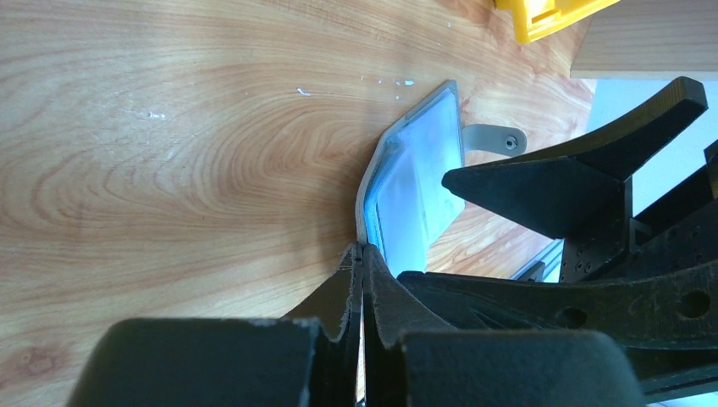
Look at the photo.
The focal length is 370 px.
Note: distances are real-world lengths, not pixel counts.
measured distance the point at column 257, row 108 to the point at column 331, row 64 ... 4.3 centimetres
the point at column 257, row 108 z distance from camera ... 14.0 centimetres
depth diff the point at column 559, row 135 - the point at column 23, row 103 ... 42.2 centimetres
viewer distance to the point at column 255, row 181 ... 14.6 centimetres
the point at column 687, row 180–the point at column 235, row 218 distance ... 19.6 centimetres
depth at the point at column 331, row 64 ... 16.3 centimetres
spatial distance the point at column 559, row 135 to the point at column 255, row 181 ... 49.1 centimetres
depth at the point at column 687, row 180 ... 16.1 centimetres
